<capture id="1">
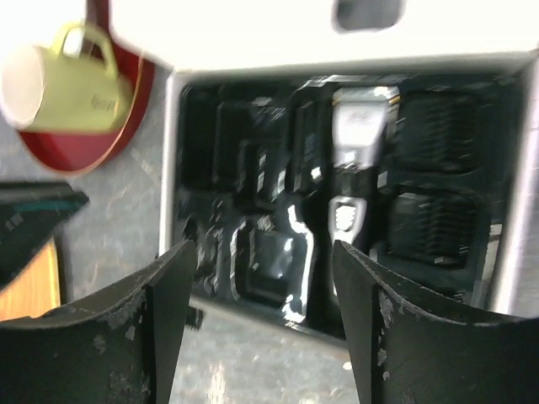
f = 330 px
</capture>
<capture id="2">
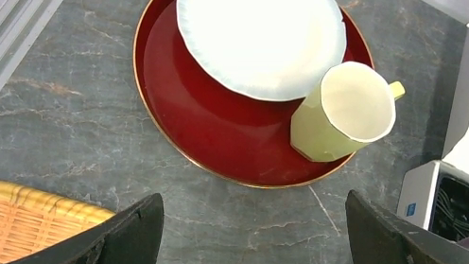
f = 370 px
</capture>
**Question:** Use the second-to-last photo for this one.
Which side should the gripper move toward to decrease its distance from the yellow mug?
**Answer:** left

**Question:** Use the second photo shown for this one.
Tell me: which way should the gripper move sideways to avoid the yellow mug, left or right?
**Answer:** left

